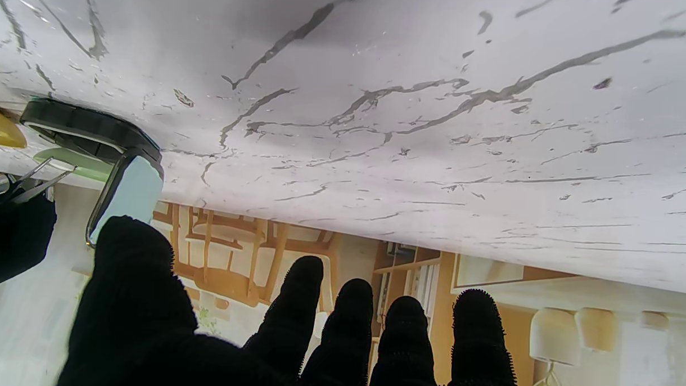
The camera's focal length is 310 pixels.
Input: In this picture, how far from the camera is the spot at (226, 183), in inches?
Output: 12.6 inches
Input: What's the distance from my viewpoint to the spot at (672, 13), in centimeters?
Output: 6.6 centimeters
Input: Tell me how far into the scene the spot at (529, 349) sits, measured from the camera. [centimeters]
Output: 45.3 centimeters
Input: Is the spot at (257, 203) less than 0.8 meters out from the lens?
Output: Yes
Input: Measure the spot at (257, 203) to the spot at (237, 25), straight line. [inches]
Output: 12.8 inches
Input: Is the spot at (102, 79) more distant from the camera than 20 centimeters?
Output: No
